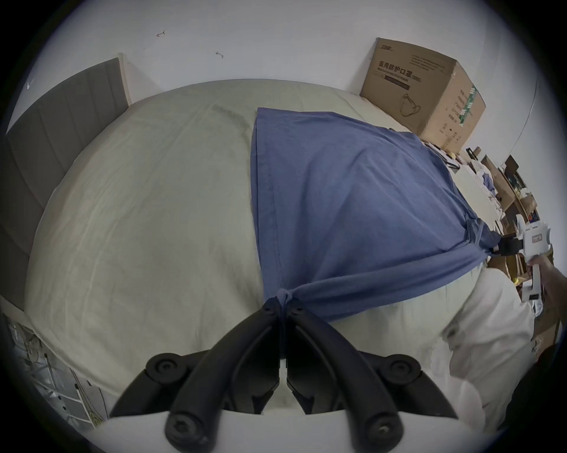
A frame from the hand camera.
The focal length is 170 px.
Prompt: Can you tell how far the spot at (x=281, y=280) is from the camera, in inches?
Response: around 6.2 inches

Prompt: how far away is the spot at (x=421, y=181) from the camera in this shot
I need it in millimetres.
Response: around 290 millimetres

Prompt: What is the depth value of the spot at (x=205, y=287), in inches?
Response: around 5.7 inches

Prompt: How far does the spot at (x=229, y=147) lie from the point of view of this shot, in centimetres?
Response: around 26.3 centimetres

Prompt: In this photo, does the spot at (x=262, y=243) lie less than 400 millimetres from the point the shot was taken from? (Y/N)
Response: Y

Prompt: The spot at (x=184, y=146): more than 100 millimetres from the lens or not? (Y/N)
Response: Y

